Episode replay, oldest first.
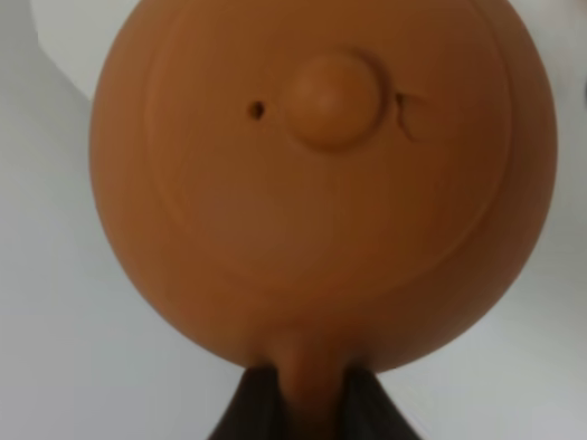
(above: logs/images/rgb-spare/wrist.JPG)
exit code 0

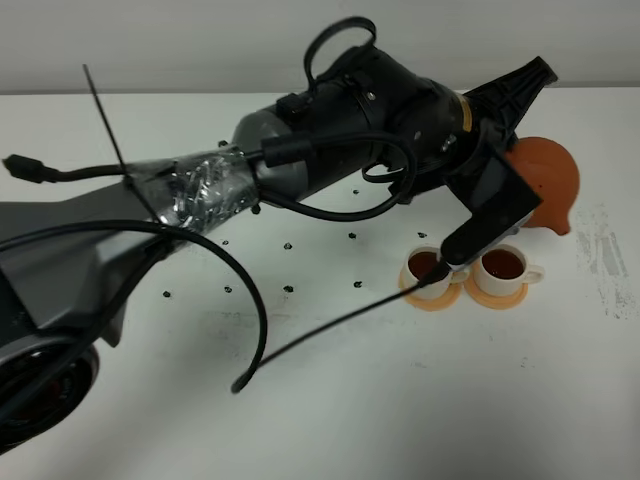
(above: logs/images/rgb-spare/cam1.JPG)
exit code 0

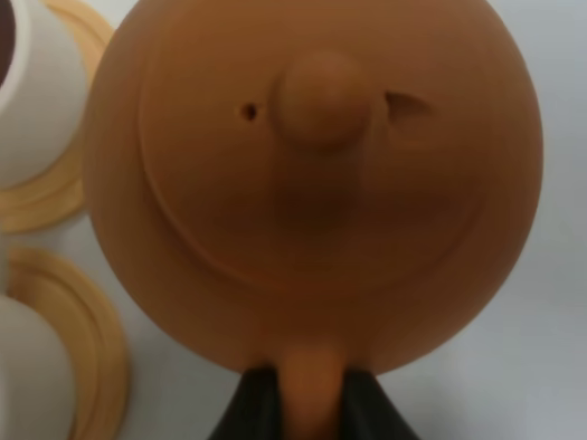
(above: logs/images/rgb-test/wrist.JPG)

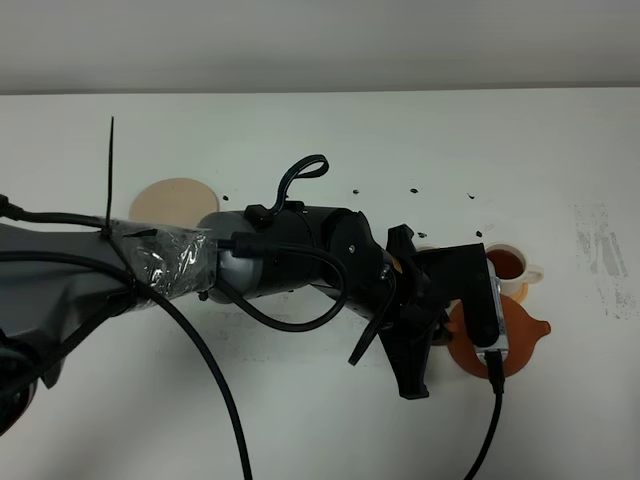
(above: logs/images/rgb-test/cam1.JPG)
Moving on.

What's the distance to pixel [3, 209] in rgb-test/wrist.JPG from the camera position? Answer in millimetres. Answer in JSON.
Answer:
{"estimate_mm": 186}
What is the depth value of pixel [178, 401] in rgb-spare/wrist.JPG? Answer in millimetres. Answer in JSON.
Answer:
{"estimate_mm": 483}
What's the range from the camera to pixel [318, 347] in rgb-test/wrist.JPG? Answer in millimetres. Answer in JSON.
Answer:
{"estimate_mm": 101}
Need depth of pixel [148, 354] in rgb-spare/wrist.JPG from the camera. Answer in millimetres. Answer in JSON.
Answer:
{"estimate_mm": 495}
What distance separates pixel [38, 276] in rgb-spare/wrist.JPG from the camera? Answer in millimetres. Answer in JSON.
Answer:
{"estimate_mm": 504}
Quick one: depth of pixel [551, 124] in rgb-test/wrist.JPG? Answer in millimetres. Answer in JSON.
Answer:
{"estimate_mm": 169}
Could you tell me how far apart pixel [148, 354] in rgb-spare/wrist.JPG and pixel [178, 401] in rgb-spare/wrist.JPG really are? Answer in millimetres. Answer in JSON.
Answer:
{"estimate_mm": 41}
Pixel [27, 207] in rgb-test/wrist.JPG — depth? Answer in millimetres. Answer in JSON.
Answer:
{"estimate_mm": 185}
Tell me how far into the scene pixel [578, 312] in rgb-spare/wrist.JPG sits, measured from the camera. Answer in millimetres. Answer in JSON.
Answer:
{"estimate_mm": 279}
